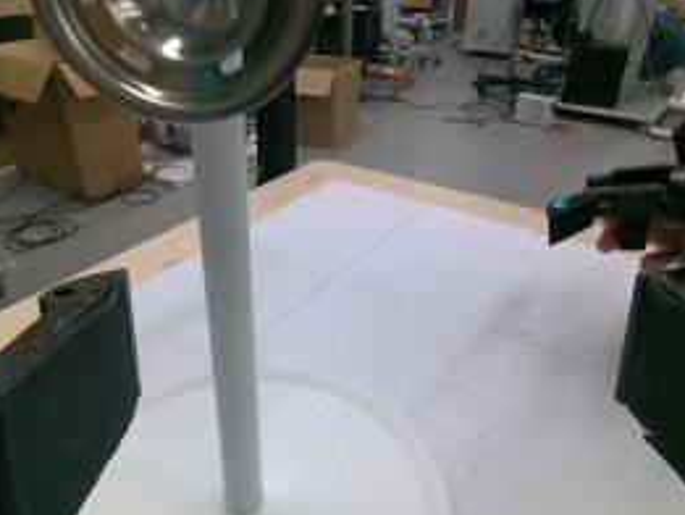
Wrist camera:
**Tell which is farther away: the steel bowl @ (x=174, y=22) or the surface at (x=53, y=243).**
The surface at (x=53, y=243).

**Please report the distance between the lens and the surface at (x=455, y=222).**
62cm.

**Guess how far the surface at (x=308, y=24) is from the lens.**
16cm.

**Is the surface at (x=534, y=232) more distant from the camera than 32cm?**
Yes.

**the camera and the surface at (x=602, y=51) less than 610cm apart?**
Yes.

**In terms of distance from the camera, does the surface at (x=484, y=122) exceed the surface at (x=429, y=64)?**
No.

